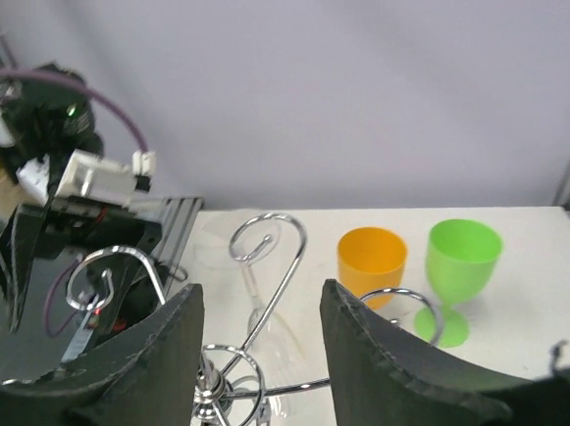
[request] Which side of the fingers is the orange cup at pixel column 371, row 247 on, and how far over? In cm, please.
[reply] right: 13.8 centimetres
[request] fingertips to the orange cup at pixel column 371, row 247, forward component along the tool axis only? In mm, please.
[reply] 263 millimetres
